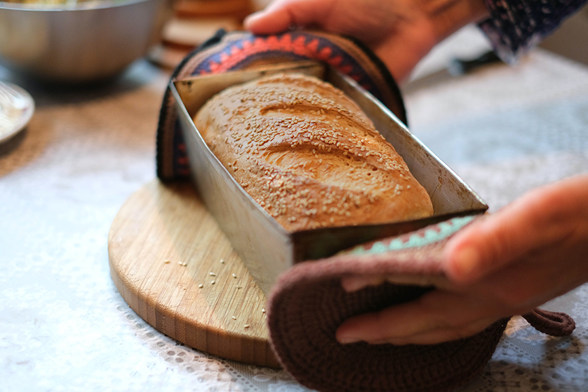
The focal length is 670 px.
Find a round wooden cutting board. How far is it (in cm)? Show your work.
Location: (187, 273)
Opposite edges: (127, 200), (271, 366)
Apparent span = √((271 - 127)² + (366 - 200)²) = 220 px
True span ≈ 15.3 cm
Distance = focal length · true span / apparent span = 670 · 15.3 / 220 = 46.6 cm
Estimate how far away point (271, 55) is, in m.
0.582
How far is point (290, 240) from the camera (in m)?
0.368
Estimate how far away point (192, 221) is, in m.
0.532
